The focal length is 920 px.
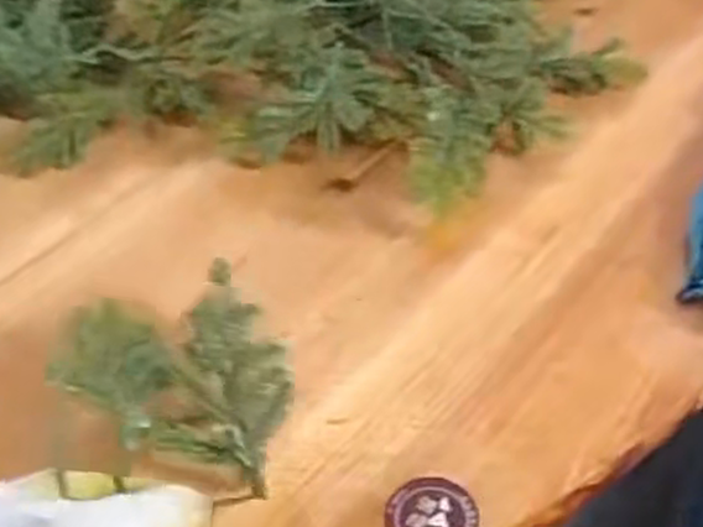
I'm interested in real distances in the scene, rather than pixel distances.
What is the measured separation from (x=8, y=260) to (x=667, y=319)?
316 millimetres

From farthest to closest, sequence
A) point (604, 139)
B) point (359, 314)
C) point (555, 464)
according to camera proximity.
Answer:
point (604, 139) → point (359, 314) → point (555, 464)

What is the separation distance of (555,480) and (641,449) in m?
0.038

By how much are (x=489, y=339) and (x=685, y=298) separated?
3.61 inches

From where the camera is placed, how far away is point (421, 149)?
45.8 centimetres

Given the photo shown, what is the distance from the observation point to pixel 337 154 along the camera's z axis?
505 mm

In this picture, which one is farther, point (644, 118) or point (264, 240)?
point (644, 118)

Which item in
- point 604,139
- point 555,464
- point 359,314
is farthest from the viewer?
point 604,139

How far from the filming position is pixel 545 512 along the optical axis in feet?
1.136

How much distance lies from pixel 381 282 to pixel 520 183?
0.355 ft

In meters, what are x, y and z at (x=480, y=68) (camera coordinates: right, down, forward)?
(0.074, -0.112, 0.528)

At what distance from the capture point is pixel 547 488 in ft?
1.162

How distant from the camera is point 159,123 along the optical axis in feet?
1.749

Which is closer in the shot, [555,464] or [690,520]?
[555,464]

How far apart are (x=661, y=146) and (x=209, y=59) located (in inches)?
10.02

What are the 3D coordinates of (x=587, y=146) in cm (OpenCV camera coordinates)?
(13.0, -6.4, 50.5)

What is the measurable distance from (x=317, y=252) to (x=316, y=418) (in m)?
0.102

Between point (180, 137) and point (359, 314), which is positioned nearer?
point (359, 314)

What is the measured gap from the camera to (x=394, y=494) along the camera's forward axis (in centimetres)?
35.1

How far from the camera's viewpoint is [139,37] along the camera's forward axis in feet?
1.813

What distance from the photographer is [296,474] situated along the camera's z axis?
1.182 feet

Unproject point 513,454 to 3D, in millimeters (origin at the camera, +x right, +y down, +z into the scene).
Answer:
(64, 76, 365)

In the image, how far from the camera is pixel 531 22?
56.9 cm
